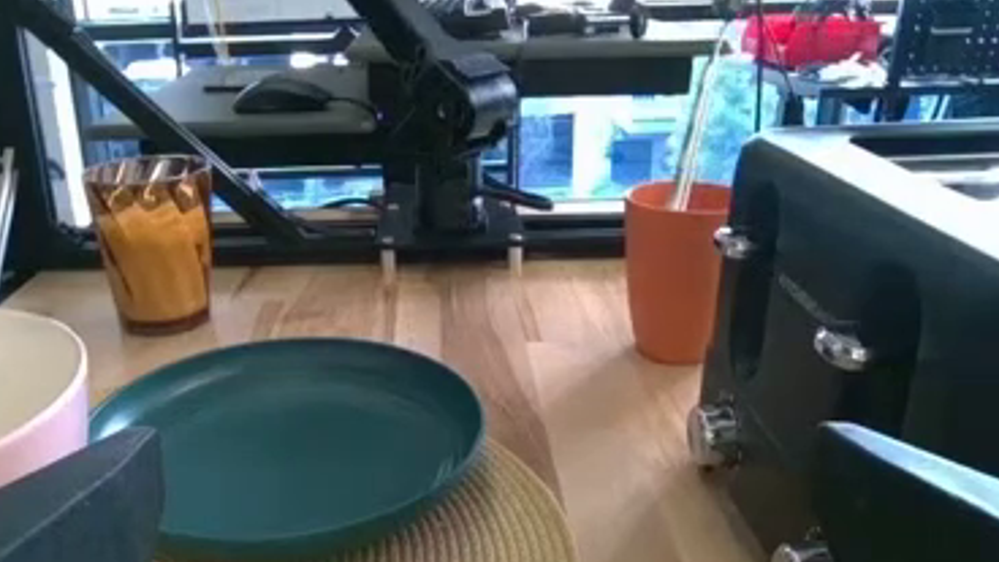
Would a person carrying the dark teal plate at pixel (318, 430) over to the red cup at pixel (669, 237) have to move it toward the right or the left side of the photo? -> right
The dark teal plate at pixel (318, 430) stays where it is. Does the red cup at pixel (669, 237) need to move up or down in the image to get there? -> down
